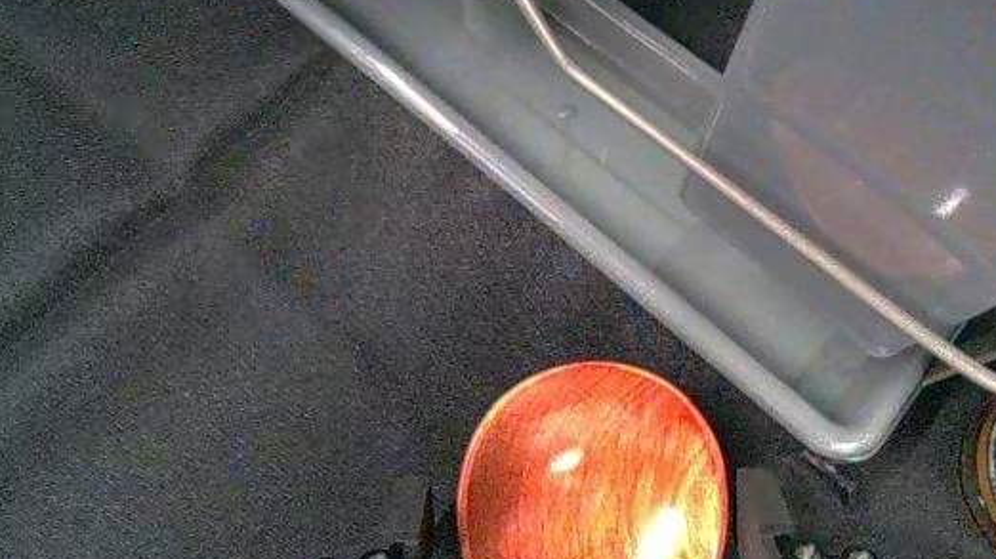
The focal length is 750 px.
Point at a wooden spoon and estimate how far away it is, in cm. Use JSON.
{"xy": [592, 495], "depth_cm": 17.7}
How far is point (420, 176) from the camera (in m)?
0.217
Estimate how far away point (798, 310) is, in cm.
19.5
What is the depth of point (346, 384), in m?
0.195
